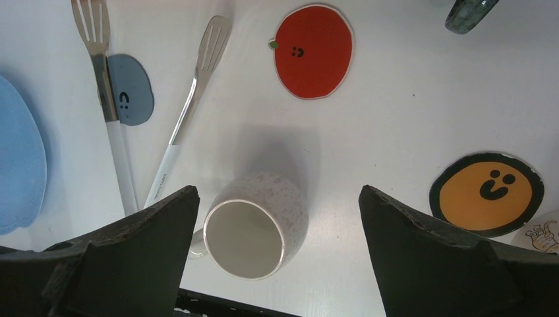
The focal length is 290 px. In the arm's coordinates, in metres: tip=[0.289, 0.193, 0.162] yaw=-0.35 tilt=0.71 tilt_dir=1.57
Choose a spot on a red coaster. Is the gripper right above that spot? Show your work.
Red coaster: pixel (311, 45)
Where the gripper would land: (322, 141)
Gap right in the image ≈ -0.013 m
Gap up in the image ≈ 0.094 m
Image right, in the arm's axes = (cos(yaw), sin(yaw)) = (cos(-0.35), sin(-0.35)) = (0.939, -0.343)
Image up, in the arm's axes = (-sin(yaw), cos(yaw)) = (0.343, 0.939)
Move = gap right × image right + gap up × image up = -0.013 × (0.939, -0.343) + 0.094 × (0.343, 0.939) = (0.020, 0.093) m
Goal = tip + move = (0.289, 0.193) + (0.020, 0.093) = (0.309, 0.286) m
Length of the move = √(0.020² + 0.093²) = 0.095 m
Lined up (within 0.02 m)? 0.095 ≥ 0.02, so no
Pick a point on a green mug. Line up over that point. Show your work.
Green mug: pixel (467, 20)
Where the gripper would land: (322, 141)
Gap right in the image ≈ 0.102 m
Gap up in the image ≈ 0.097 m
Image right, in the arm's axes = (cos(yaw), sin(yaw)) = (cos(-0.35), sin(-0.35)) = (0.939, -0.343)
Image up, in the arm's axes = (-sin(yaw), cos(yaw)) = (0.343, 0.939)
Move = gap right × image right + gap up × image up = 0.102 × (0.939, -0.343) + 0.097 × (0.343, 0.939) = (0.129, 0.056) m
Goal = tip + move = (0.289, 0.193) + (0.129, 0.056) = (0.418, 0.249) m
Length of the move = √(0.129² + 0.056²) = 0.141 m
Lined up to begin with (within 0.02 m)? 0.141 ≥ 0.02, so no
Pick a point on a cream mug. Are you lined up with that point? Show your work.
Cream mug: pixel (251, 236)
Where the gripper would land: (322, 141)
Gap right in the image ≈ -0.068 m
Gap up in the image ≈ -0.100 m
Image right, in the arm's axes = (cos(yaw), sin(yaw)) = (cos(-0.35), sin(-0.35)) = (0.939, -0.343)
Image up, in the arm's axes = (-sin(yaw), cos(yaw)) = (0.343, 0.939)
Move = gap right × image right + gap up × image up = -0.068 × (0.939, -0.343) + (-0.100) × (0.343, 0.939) = (-0.098, -0.071) m
Goal = tip + move = (0.289, 0.193) + (-0.098, -0.071) = (0.191, 0.122) m
Length of the move = √((-0.098)² + (-0.071)²) = 0.121 m
Lined up (within 0.02 m)? 0.121 ≥ 0.02, so no
